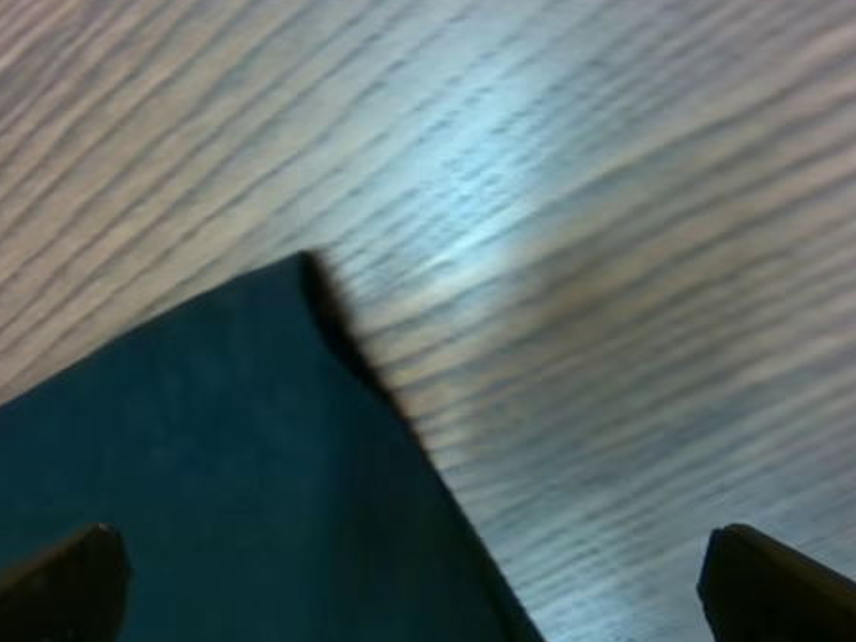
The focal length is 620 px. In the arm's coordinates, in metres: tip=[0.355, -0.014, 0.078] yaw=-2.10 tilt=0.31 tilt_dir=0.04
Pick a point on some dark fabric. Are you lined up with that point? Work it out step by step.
Dark fabric: pixel (218, 439)
Where the gripper would land: (466, 402)
Offset right in the picture ≈ -0.078 m
Offset up in the picture ≈ -0.017 m
Picture right, in the arm's axes = (cos(yaw), sin(yaw)) = (cos(-2.10), sin(-2.10)) = (-0.505, -0.863)
Picture up, in the arm's axes = (-sin(yaw), cos(yaw)) = (0.863, -0.505)
Move = offset right · picture right + offset up · picture up = -0.078 · (-0.505, -0.863) + (-0.017) · (0.863, -0.505) = (0.025, 0.076) m
Target = tip + move = (0.355, -0.014) + (0.025, 0.076) = (0.380, 0.062) m
Length of the move = √(0.025² + 0.076²) = 0.080 m
Lined up (within 0.02 m)? 0.080 ≥ 0.02, so no
